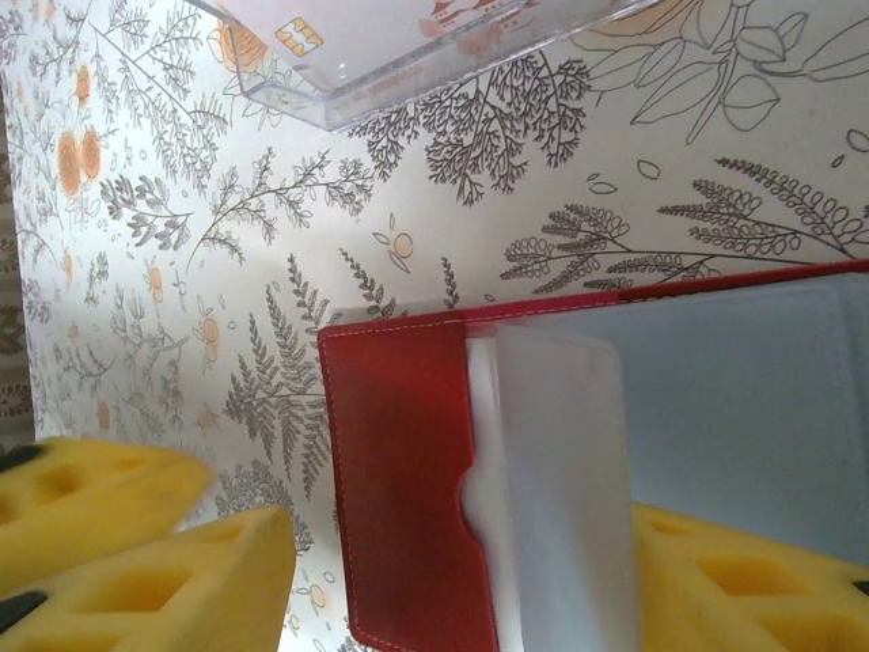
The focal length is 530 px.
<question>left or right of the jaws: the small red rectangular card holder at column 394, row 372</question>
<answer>left</answer>
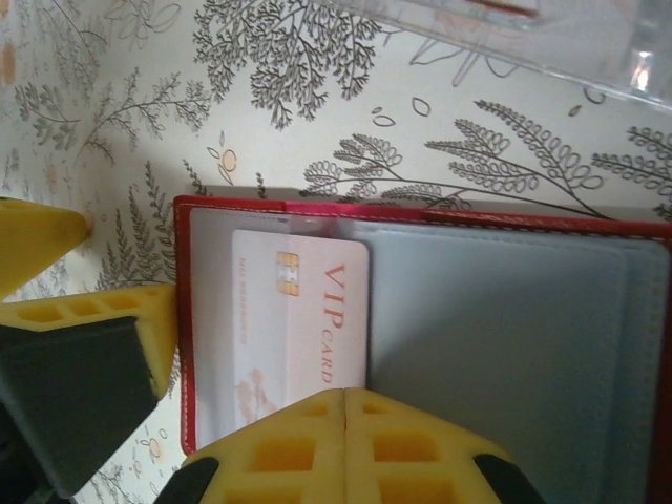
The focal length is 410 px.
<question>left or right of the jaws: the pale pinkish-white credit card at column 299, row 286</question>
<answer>left</answer>
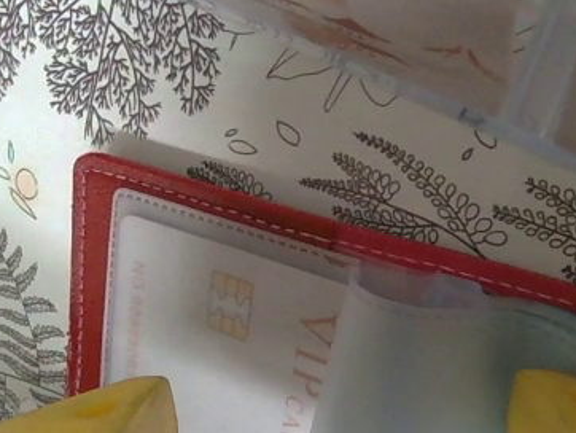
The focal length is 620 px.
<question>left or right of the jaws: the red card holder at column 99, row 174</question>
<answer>left</answer>
